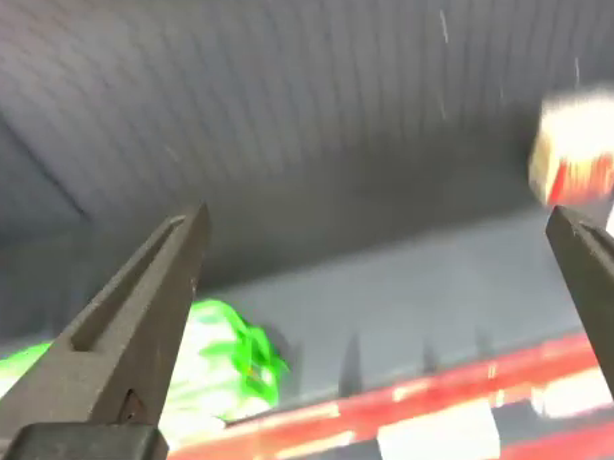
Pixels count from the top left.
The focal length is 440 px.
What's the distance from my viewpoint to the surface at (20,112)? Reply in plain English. The surface at (20,112) has a depth from the camera of 47.0 centimetres.
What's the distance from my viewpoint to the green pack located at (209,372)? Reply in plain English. The green pack located at (209,372) has a depth from the camera of 27.5 centimetres.
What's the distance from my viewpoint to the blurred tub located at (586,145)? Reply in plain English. The blurred tub located at (586,145) has a depth from the camera of 36.1 centimetres.
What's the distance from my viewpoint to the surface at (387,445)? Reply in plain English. The surface at (387,445) has a depth from the camera of 36.1 centimetres.
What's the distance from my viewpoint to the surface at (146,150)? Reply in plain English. The surface at (146,150) has a depth from the camera of 51.4 centimetres.
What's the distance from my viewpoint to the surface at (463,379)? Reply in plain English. The surface at (463,379) has a depth from the camera of 34.3 centimetres.
